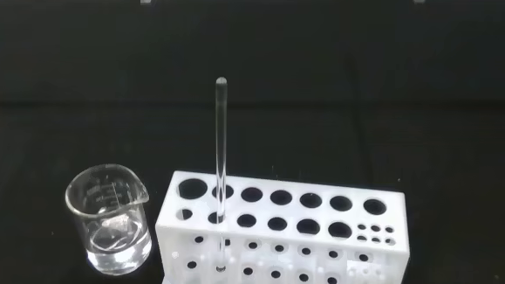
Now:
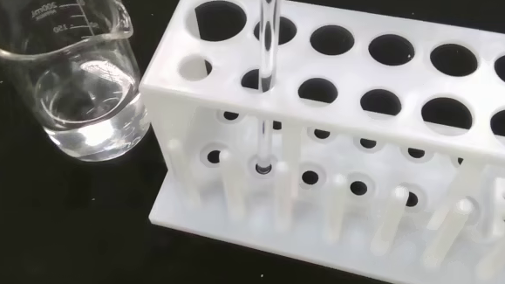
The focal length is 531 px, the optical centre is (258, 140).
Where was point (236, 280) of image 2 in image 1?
out of view
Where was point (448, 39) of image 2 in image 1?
[308, 190]
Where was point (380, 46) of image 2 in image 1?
[275, 196]
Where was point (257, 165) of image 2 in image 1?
[217, 267]
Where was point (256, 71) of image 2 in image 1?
[215, 213]
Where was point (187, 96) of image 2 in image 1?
[181, 228]
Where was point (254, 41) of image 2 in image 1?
[212, 198]
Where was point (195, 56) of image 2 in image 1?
[182, 207]
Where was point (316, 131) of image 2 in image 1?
[249, 244]
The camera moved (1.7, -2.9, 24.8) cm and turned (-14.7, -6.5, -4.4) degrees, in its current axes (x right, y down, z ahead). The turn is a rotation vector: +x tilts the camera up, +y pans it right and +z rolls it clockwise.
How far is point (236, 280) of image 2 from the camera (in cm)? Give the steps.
In image 1: out of view, so can't triangulate
Depth by eye ≈ 28.6 cm
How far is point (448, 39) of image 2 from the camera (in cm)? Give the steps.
In image 1: (308, 190)
Lens distortion: small
Corrected for the turn = (308, 190) rotated by (14.7, 6.5, 4.4) degrees = (372, 59)
Parallax in x = 372 − 448 = -76 px
Pixels from centre = 372 − 258 = 114 px
Depth = (focal length × move right − pixels from centre × move ahead) ÷ parallax = (531 × 1.7 − 114 × 24.8) ÷ (-76) = (902.7 − 2827.2) ÷ (-76) = -1924.5 ÷ (-76) = 25.3 cm
